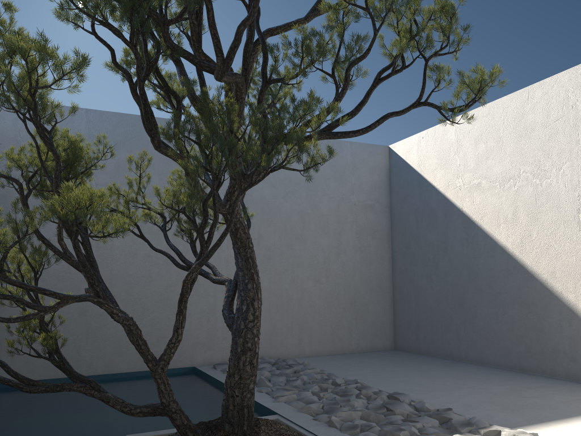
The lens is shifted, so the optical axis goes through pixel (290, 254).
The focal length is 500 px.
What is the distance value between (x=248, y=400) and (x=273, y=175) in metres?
3.86

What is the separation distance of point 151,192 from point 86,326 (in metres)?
1.55

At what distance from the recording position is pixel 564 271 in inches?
176

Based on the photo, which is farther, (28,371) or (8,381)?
(28,371)

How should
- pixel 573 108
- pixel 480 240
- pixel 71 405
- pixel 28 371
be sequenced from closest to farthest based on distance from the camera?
pixel 71 405 < pixel 573 108 < pixel 28 371 < pixel 480 240

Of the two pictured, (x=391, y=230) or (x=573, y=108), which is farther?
(x=391, y=230)

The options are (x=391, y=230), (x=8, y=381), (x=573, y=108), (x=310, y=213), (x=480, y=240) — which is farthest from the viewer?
(x=391, y=230)

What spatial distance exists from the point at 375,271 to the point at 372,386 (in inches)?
100

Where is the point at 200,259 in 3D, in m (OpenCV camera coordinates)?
(-0.41, 0.02, 2.29)

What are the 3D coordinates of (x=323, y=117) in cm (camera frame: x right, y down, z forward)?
(14, -57, 208)

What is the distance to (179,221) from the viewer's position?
3.29 meters

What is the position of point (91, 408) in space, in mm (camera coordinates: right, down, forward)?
(-1544, 1195, 3897)

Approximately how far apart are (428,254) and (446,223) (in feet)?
1.54

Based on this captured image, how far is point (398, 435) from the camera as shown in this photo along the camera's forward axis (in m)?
2.82

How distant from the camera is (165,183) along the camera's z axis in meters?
5.53

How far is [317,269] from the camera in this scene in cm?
627

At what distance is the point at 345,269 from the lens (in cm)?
645

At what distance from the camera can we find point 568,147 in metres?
4.45

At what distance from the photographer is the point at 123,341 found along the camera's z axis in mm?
5245

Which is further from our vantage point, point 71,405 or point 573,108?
point 573,108

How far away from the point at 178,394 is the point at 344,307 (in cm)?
271

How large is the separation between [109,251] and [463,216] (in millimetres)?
3856

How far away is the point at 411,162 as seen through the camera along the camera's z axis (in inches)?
252
